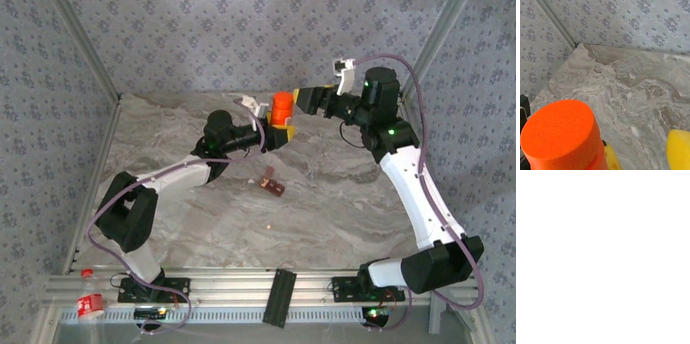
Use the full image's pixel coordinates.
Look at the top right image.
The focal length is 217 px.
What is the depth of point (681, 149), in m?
0.080
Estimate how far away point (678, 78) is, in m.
0.564
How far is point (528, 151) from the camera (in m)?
0.126
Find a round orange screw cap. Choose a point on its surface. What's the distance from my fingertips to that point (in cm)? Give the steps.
Where the fingertips would meet: pixel (582, 141), depth ≈ 9.3 cm
Round orange screw cap: pixel (560, 134), depth ≈ 13.1 cm
Forward = object depth − fingertip depth = 13.1 − 9.3 = 3.8 cm
Right of the fingertips ≈ -1.3 cm
Down from the fingertips ≈ 1.0 cm
Straight-line distance = √(forward² + right² + down²) = √(3.8² + (-1.3)² + 1.0²) = 4.1 cm
